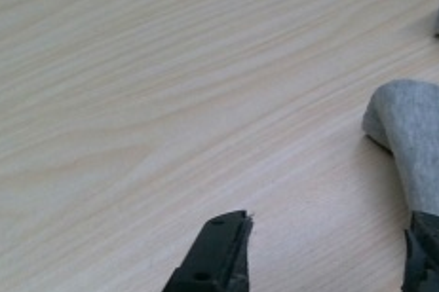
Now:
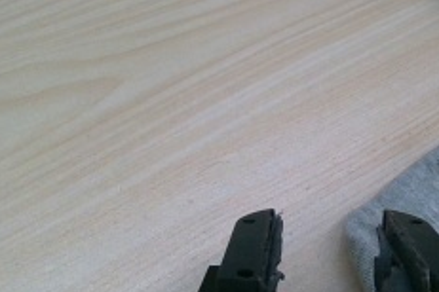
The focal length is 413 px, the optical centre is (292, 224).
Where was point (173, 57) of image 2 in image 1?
[201, 124]
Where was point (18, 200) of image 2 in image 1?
[54, 273]
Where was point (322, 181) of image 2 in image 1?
[348, 252]
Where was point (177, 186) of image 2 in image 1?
hidden
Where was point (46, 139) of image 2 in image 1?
[80, 210]
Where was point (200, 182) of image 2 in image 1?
hidden
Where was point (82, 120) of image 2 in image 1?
[115, 190]
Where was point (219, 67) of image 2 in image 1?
[245, 133]
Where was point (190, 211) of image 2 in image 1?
hidden
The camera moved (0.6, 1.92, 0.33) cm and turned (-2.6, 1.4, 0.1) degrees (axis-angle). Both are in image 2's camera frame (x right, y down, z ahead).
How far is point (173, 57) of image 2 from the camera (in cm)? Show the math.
In image 1: (201, 124)
Lens distortion: small
With the camera's turn undone = (201, 124) rotated by (2.6, -1.4, -0.1) degrees = (189, 103)
Shift in y = 103 - 57 = 46 px
Pixels from centre = 103 - 224 = -121 px
Depth = (focal length × move down - pixels from centre × move ahead) / shift = (413 × 1.92 - (-121) × 0.33) / 46 = (792.96 - (-39.93)) / 46 = 832.89 / 46 = 18.1 cm
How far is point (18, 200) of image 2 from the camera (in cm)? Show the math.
In image 1: (54, 273)
Lens distortion: small
With the camera's turn undone = (54, 273) rotated by (2.6, -1.4, -0.1) degrees = (42, 255)
Shift in y = 255 - 200 = 55 px
Pixels from centre = 255 - 224 = 31 px
Depth = (focal length × move down - pixels from centre × move ahead) / shift = (413 × 1.92 - 31 × 0.33) / 55 = (792.96 - 10.23) / 55 = 782.73 / 55 = 14.2 cm
